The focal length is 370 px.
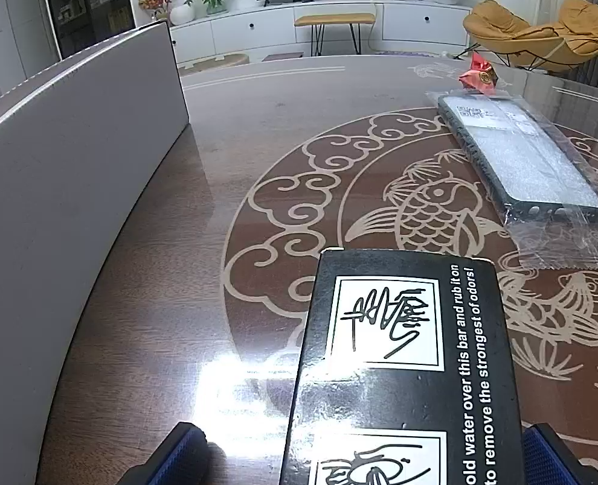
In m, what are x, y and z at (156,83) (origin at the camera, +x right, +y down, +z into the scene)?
(-0.120, -0.135, 0.273)

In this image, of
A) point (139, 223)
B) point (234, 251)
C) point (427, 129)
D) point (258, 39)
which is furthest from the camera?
point (258, 39)

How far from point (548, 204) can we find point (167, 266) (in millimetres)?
219

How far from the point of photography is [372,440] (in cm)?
8.4

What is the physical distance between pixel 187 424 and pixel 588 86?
2.154ft

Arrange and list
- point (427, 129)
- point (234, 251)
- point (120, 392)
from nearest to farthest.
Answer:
point (120, 392), point (234, 251), point (427, 129)

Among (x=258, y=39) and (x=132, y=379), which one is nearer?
(x=132, y=379)

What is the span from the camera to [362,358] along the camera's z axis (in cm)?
10.3

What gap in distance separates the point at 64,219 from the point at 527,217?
0.247 metres

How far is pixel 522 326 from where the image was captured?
0.454ft

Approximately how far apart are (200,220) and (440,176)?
5.98 inches

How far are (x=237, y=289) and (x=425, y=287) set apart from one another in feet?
0.302

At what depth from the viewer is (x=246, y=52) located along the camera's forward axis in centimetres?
264.6

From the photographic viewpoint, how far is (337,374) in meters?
0.101

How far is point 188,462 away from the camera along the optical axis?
0.097 metres

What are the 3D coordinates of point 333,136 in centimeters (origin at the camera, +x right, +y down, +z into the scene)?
(2.5, -8.4, 28.3)

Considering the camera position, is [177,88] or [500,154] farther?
[177,88]

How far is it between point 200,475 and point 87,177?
0.169 m

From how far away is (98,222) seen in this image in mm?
202

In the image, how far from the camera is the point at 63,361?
15.6 cm

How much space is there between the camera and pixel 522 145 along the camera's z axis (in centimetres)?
23.2

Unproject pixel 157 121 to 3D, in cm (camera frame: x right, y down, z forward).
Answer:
(-11.8, -10.3, 28.2)

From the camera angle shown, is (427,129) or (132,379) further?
(427,129)
